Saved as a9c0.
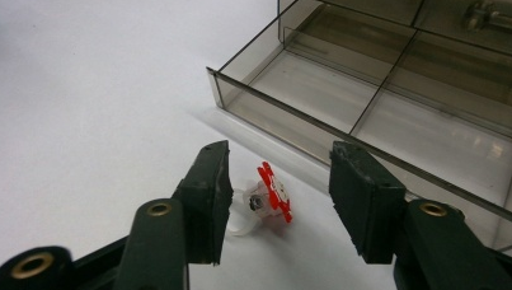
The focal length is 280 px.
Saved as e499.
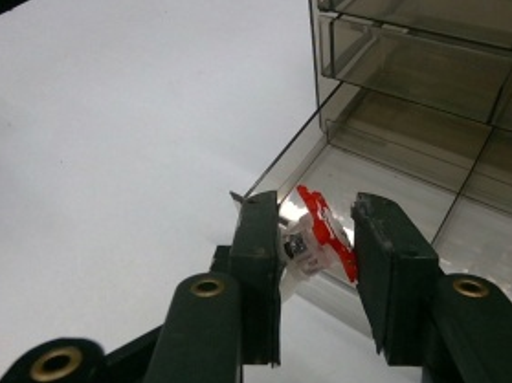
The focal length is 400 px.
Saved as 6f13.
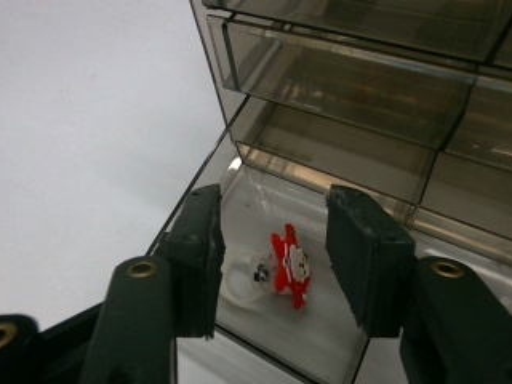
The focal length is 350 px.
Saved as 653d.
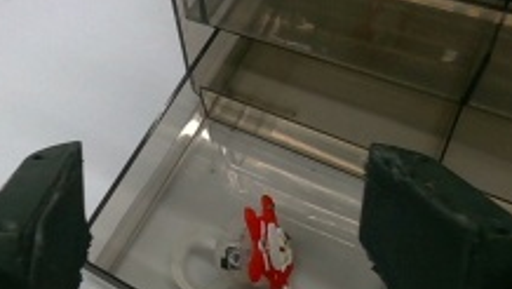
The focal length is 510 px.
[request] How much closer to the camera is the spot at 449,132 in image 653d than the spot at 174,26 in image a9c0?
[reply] 57 millimetres
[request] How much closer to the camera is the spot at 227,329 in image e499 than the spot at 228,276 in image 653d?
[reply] 91 millimetres
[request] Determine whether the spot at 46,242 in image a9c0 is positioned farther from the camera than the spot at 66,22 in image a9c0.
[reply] no
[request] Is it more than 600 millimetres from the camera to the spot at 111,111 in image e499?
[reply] no
